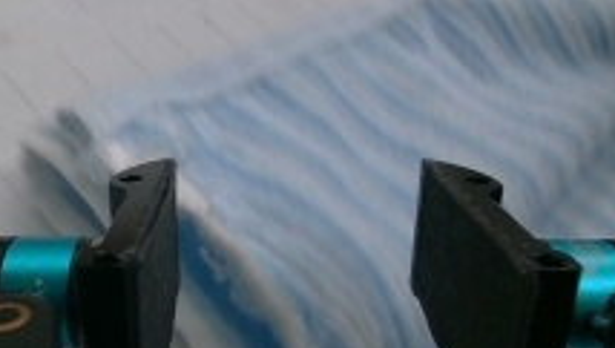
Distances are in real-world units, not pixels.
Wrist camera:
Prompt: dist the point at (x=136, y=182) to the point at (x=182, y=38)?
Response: 13.1 cm

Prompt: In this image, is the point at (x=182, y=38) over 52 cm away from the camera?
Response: No

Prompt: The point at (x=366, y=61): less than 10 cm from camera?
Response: No

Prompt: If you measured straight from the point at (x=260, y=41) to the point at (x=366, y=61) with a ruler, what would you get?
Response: 3.8 cm

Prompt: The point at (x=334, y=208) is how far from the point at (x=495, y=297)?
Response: 8.7 cm

